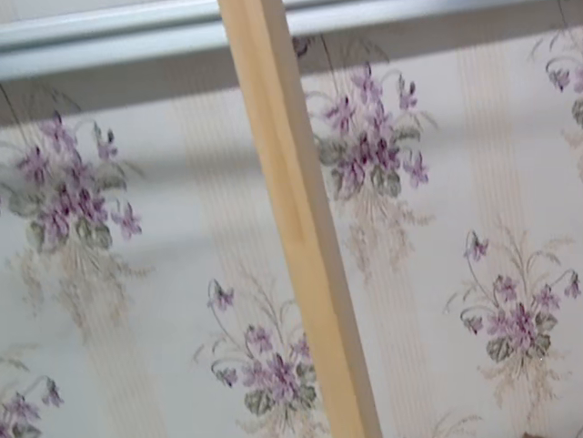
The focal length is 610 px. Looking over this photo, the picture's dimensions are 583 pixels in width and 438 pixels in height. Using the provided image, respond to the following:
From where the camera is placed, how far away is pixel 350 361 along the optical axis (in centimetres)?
22.2

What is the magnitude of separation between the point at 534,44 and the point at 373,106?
13.9 cm

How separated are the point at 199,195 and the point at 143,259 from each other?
68 millimetres

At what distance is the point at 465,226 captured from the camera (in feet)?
1.71

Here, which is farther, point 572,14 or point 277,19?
point 572,14

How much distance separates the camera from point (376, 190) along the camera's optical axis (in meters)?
0.53

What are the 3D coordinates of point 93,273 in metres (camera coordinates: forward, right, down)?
(0.578, -0.148, 0.045)

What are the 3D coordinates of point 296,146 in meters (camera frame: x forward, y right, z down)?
(0.206, 0.004, -0.021)

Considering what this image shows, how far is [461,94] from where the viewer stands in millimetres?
501

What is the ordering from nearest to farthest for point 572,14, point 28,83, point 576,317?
point 572,14, point 576,317, point 28,83

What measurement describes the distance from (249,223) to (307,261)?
33.9 cm

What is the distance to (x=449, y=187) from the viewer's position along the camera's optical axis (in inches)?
20.34

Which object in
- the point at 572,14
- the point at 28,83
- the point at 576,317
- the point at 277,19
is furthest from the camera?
the point at 28,83

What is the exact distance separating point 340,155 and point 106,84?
0.567 ft

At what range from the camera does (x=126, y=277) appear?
0.57 metres

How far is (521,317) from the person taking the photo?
52.6 cm

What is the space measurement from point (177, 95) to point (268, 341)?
0.644 ft

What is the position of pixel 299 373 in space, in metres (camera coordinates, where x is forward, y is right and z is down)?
(0.567, 0.009, 0.129)

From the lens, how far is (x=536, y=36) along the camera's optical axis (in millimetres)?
480

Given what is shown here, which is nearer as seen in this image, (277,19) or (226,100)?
(277,19)

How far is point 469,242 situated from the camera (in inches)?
20.56

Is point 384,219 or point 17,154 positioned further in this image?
point 17,154

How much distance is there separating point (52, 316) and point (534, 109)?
425mm
